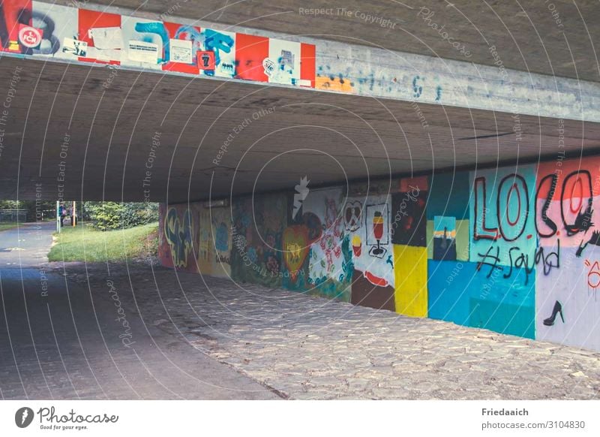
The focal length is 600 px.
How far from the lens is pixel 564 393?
620 cm

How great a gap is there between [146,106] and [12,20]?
1.75 m

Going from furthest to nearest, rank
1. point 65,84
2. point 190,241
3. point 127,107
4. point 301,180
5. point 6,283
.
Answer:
point 190,241
point 6,283
point 301,180
point 127,107
point 65,84

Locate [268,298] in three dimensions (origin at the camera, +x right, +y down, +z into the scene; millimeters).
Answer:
(-784, 1964, 14711)

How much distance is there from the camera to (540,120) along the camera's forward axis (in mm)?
6613

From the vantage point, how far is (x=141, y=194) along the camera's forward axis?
19.7m

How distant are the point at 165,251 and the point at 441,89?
22587mm

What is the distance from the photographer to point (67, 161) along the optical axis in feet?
34.9

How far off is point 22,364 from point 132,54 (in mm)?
4864

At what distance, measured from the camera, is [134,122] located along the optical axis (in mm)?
6695

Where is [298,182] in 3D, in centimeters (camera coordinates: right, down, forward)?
(-5, -87, 1460)

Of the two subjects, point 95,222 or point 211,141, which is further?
point 95,222

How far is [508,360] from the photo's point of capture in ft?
25.2

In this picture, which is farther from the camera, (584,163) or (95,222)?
(95,222)

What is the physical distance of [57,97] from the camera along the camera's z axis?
5441 mm

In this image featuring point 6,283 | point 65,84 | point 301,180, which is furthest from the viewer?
point 6,283

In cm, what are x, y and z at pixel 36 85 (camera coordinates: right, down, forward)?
(-220, -110, 499)

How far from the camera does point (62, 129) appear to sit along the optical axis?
7.18 meters

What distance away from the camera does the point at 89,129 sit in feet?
23.6

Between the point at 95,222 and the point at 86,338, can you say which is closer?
the point at 86,338

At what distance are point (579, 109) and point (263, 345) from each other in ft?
17.3

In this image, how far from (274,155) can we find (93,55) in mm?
5447

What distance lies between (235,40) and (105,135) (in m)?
3.42
